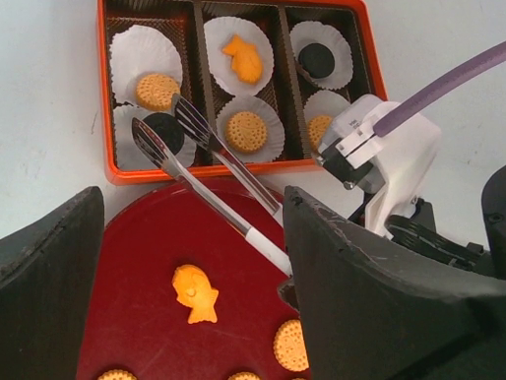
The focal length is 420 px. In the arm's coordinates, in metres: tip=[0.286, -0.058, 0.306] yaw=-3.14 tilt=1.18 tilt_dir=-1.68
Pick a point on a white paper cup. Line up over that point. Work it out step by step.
White paper cup: at (309, 32)
Spot straight below the gripper: (118, 243)
Gap right in the picture ≈ 0.223 m
Gap up in the picture ≈ 0.262 m
Picture right, in the arm's axes = (cos(yaw), sin(yaw)) = (cos(-3.14), sin(-3.14)) = (-1.000, -0.002)
Picture up, in the arm's axes = (-sin(yaw), cos(yaw)) = (0.002, -1.000)
Move = gap right × picture right + gap up × picture up = 0.223 × (-1.000, -0.002) + 0.262 × (0.002, -1.000) = (-0.222, -0.262) m
New position = tip + move = (0.286, -0.058) + (-0.222, -0.262) = (0.064, -0.320) m
Distance to move = √((-0.222)² + (-0.262)²) = 0.343 m
Lined up before moving (within 0.02 m)? 0.343 ≥ 0.02, so no
